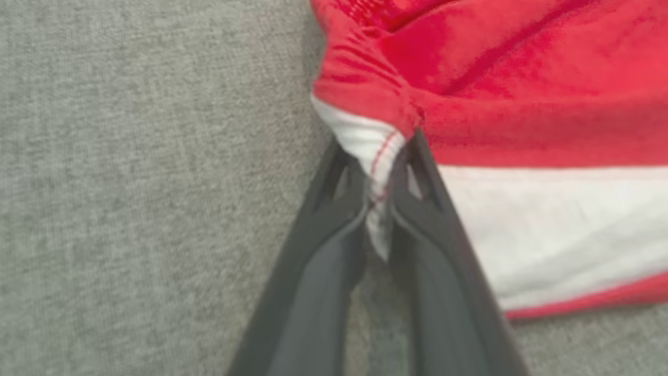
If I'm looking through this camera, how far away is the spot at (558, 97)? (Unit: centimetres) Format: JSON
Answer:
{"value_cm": 11.2}
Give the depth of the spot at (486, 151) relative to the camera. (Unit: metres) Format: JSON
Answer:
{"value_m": 0.111}
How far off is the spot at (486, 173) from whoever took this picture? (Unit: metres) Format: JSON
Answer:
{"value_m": 0.108}
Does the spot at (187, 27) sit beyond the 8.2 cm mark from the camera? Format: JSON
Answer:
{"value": true}
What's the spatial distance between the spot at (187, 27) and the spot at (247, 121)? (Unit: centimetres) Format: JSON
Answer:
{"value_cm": 3.0}
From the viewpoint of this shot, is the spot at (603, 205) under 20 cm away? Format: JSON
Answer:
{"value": true}
